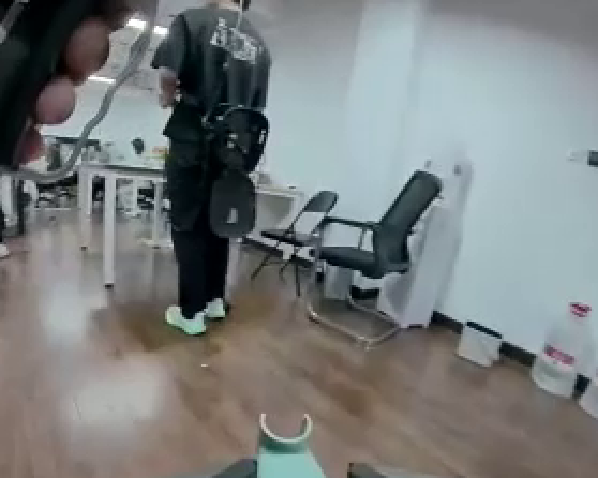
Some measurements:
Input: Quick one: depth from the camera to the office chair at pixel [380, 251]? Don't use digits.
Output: One hundred sixty-six centimetres
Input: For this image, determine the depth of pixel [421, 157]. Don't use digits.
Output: Two hundred thirty-eight centimetres
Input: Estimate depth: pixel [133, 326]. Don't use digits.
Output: One hundred forty-four centimetres
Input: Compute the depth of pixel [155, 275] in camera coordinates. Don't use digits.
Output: Two hundred twenty-five centimetres
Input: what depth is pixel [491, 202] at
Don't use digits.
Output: One hundred ninety-nine centimetres
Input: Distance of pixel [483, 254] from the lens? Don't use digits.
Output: Two hundred three centimetres
